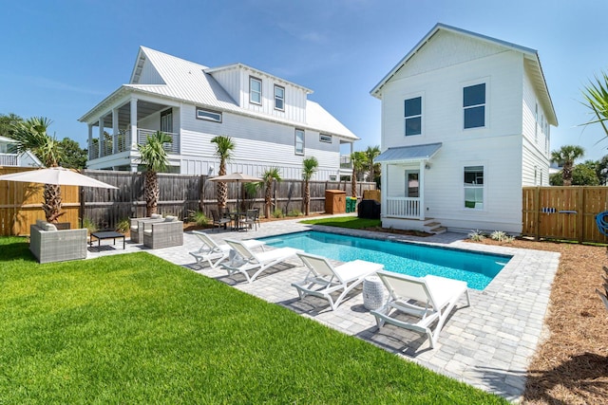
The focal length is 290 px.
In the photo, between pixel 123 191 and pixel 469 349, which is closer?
pixel 469 349

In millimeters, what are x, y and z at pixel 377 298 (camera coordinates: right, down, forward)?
(1221, 1591, 4871)

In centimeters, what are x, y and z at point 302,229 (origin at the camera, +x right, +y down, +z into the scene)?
(-7, 132, 1457)

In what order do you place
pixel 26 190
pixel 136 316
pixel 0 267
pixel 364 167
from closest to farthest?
1. pixel 136 316
2. pixel 0 267
3. pixel 26 190
4. pixel 364 167

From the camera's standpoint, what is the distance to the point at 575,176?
113 ft

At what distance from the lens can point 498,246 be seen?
10469mm

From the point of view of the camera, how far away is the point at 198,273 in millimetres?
7055

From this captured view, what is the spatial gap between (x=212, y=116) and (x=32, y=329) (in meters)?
17.1

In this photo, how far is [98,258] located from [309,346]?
746cm

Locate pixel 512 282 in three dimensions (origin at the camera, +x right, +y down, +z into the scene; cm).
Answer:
(457, 175, 644)

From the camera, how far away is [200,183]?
15750 millimetres

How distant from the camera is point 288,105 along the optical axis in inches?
939

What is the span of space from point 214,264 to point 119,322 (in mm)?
3557

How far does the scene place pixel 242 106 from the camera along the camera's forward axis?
20.9 metres

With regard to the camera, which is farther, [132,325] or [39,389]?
[132,325]

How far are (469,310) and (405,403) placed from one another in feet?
9.67

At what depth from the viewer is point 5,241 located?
9797 millimetres

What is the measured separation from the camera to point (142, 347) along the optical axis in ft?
12.1

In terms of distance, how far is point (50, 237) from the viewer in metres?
7.81

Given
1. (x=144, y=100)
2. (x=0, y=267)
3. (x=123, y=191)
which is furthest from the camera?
(x=144, y=100)

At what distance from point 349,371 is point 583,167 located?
47.2m

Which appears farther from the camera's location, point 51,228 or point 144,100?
point 144,100

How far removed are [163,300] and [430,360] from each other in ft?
14.5
